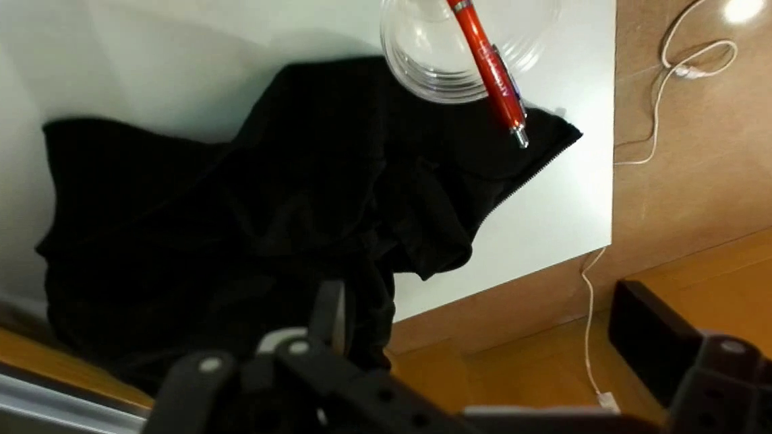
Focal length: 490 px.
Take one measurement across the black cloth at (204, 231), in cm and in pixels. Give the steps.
Actual size: about 40.4 cm
Edge pixels: (38, 251), (509, 195)
Size in pixels = sqrt((509 - 38)^2 + (251 - 195)^2) = 474 px
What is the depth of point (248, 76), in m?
0.34
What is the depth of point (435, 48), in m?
0.35
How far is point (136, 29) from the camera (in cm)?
30.4
